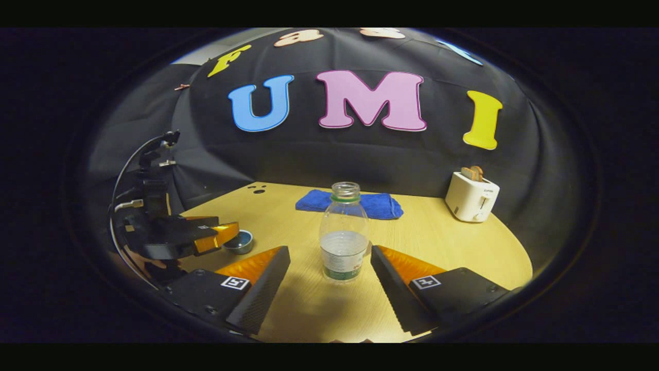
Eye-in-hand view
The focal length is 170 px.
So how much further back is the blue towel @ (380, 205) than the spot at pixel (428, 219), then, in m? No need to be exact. 0.09 meters
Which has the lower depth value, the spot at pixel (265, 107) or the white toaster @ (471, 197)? The white toaster @ (471, 197)
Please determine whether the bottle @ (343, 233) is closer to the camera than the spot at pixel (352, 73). Yes
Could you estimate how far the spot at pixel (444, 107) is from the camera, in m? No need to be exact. 0.41 meters
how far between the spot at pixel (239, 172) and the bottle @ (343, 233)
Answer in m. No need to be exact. 0.85 meters
